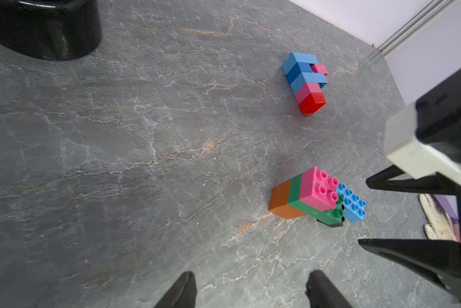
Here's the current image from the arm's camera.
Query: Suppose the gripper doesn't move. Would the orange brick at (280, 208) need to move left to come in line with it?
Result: yes
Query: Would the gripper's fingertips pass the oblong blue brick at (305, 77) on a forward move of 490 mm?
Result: yes
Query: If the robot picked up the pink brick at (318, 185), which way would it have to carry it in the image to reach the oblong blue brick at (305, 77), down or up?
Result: up
